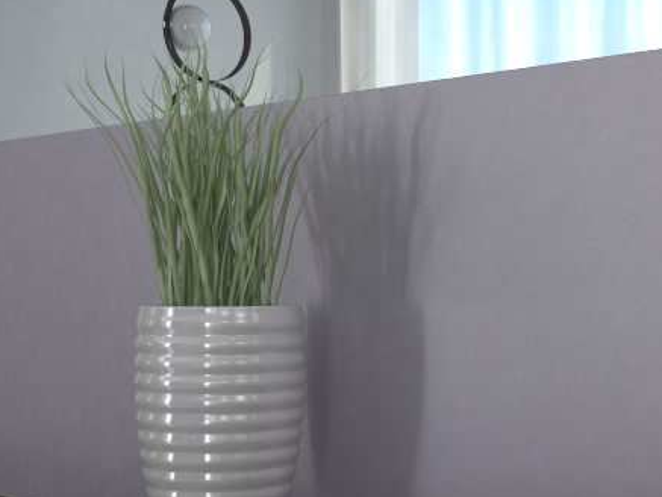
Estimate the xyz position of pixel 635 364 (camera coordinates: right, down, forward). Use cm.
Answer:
(24, 9, 103)

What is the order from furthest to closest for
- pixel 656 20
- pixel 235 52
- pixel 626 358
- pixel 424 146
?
pixel 235 52 > pixel 656 20 > pixel 424 146 > pixel 626 358

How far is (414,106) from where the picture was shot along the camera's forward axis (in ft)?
3.99

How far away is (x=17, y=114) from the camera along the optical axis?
4.95 metres

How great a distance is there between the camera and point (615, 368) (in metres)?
1.04

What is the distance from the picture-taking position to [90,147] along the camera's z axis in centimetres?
161

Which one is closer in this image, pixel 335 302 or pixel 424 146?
pixel 424 146

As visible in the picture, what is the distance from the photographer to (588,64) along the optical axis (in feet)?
3.51

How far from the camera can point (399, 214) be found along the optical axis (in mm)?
1227

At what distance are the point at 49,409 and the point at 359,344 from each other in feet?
1.81

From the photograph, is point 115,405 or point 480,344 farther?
point 115,405

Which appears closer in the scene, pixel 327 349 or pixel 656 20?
pixel 327 349

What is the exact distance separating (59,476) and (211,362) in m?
0.58

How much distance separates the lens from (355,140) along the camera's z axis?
1.27 metres

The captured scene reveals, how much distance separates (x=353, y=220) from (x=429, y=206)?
99 mm

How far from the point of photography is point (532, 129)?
3.65 feet

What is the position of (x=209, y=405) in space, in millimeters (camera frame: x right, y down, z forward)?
(-99, 131, 1140)

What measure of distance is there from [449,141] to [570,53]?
148 inches

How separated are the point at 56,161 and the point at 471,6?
365 centimetres

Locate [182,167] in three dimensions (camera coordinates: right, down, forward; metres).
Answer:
(-0.12, -0.07, 1.15)

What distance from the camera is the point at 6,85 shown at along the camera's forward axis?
4.93m

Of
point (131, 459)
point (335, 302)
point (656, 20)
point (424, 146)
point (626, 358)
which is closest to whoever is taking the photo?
point (626, 358)

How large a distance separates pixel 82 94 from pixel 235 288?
4098 millimetres
